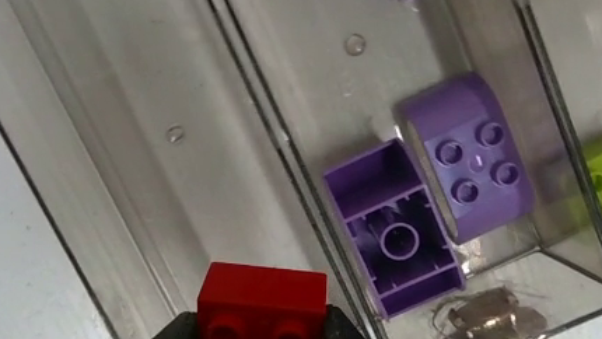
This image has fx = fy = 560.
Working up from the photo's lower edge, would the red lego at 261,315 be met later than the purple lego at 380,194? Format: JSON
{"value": "no"}
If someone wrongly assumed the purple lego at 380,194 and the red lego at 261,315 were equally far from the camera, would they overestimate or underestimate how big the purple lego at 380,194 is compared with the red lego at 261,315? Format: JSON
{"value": "underestimate"}
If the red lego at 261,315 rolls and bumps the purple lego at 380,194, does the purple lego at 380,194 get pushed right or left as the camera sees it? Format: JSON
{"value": "right"}
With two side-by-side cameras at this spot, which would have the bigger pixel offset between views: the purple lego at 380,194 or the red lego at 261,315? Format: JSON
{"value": "the red lego"}
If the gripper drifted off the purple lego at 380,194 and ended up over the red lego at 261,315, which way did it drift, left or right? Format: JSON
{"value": "left"}
